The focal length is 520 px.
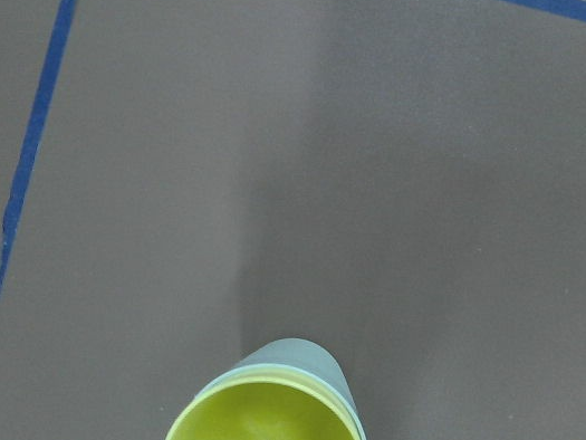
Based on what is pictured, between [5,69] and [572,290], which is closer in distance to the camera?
[572,290]

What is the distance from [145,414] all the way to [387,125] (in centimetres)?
21.3

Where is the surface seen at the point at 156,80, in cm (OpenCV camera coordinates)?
(-7.6, -7.8, 29.1)

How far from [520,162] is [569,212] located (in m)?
0.037

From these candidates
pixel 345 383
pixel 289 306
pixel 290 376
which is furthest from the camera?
pixel 289 306

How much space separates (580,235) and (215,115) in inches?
8.10

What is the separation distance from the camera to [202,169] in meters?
0.289

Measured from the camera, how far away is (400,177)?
0.909ft

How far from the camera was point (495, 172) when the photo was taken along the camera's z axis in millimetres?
272

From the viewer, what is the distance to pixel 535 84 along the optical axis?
0.881 ft

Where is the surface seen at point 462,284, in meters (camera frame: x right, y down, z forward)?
(0.091, 0.035, 0.275)

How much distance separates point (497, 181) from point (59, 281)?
25.1 centimetres

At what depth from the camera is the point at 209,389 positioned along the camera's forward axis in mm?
197

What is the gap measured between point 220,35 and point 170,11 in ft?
0.103

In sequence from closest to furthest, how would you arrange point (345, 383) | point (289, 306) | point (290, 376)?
point (290, 376) → point (345, 383) → point (289, 306)

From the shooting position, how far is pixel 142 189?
0.961ft

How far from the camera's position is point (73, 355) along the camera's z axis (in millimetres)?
299

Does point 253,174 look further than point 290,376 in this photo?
Yes

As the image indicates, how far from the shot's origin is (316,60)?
0.281 m

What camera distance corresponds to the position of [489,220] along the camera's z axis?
27.2cm

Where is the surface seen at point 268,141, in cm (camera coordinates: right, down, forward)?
(-1.3, -4.3, 28.5)

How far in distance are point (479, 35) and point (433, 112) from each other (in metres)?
0.046

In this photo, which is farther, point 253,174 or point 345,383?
point 253,174
